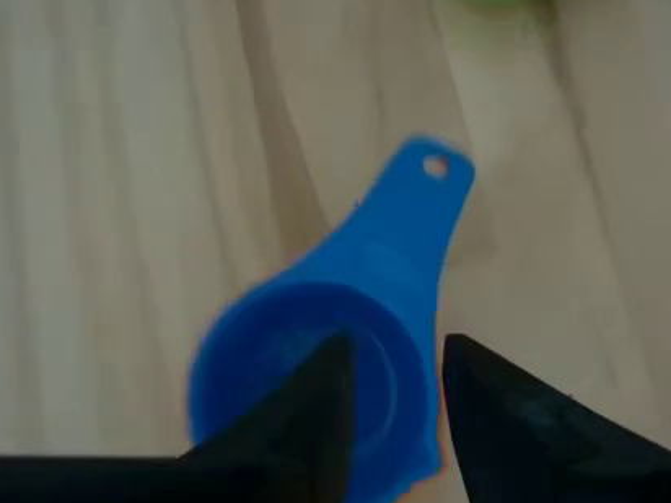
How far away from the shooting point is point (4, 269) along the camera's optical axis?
0.24 m

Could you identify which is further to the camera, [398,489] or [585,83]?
[585,83]

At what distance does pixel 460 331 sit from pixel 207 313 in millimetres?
109

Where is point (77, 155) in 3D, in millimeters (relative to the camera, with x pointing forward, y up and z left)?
(254, 45, 120)

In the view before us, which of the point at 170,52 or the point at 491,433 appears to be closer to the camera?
the point at 491,433

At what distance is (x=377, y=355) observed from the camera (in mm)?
178

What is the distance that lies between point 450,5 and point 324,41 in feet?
0.20

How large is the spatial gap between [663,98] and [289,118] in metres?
0.17

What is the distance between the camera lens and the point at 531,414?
69 mm

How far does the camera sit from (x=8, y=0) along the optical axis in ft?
0.90

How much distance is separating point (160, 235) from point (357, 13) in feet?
0.46

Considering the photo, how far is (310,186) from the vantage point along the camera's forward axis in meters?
0.24

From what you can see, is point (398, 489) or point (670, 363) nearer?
point (398, 489)

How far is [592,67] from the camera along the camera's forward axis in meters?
0.24

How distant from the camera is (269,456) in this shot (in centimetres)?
5.8

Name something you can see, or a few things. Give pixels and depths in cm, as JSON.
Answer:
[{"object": "blue cup", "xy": [326, 321], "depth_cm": 17.9}]

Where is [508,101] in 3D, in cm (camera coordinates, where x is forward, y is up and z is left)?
(24.0, 6.9, -8.0)

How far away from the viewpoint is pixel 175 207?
0.24 m
